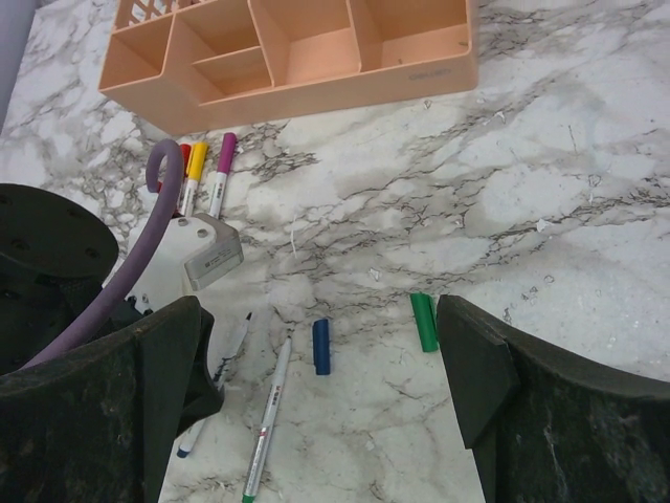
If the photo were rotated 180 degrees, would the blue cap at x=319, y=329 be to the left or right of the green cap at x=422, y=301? right
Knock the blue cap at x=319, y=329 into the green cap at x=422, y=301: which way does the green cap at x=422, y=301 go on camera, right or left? right
